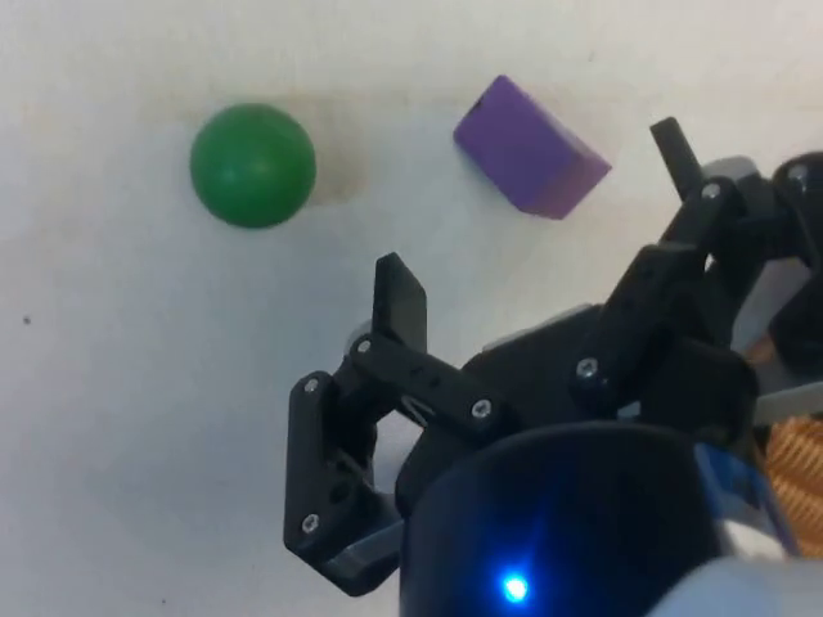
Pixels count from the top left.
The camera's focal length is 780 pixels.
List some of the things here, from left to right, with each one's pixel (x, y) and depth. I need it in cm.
green ball: [252, 165], 26.1 cm
purple block: [544, 170], 27.4 cm

